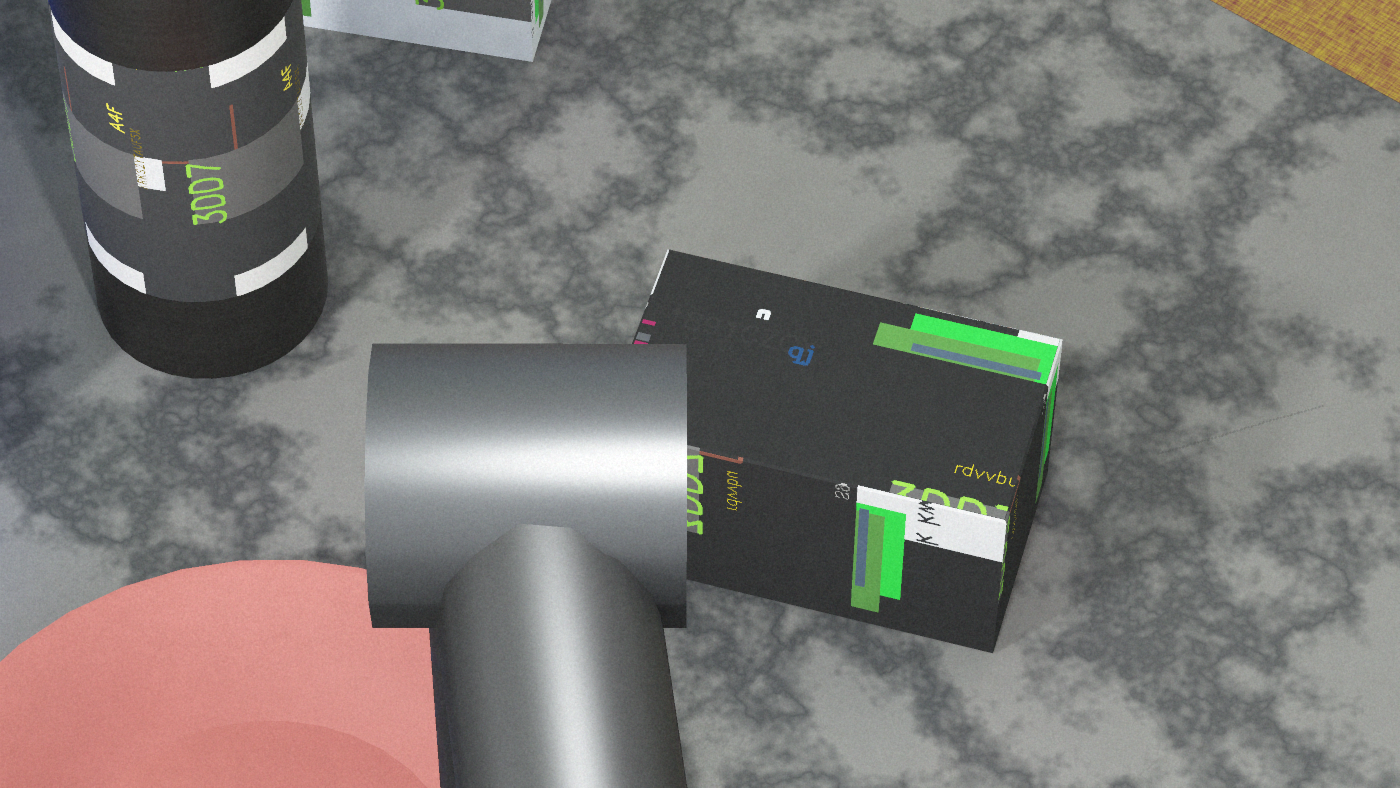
Depth to the box at (856,447), please. Report lengths in meters. Answer in a sentence.
The box at (856,447) has a depth from the camera of 1.35 meters.

Guess how far the surface at (1117,430) is from the lens. Report lengths in meters. Answer in a sentence.
Measured from the camera, the surface at (1117,430) is 1.44 meters away.

Check whether the distance from the camera to the surface at (414,654) exceeds 0.7 meters. True or false?
true

the camera and the surface at (396,81) more than 0.7 meters apart? True or false?
true

What's the depth of the surface at (1305,139) in this frame? Report lengths in meters. Answer in a sentence.
The surface at (1305,139) appears at a camera distance of 1.52 meters.

Give me the depth of the surface at (1228,310). Report lengths in meters. Answer in a sentence.
The depth of the surface at (1228,310) is 1.47 meters.

what's the real distance the surface at (1117,430) to the box at (856,447)
Report lengths in meters. Answer in a sentence.
The straight-line distance between the surface at (1117,430) and the box at (856,447) is 0.13 meters.

Check whether the distance from the camera to the surface at (987,499) exceeds 2.5 meters. True or false?
false

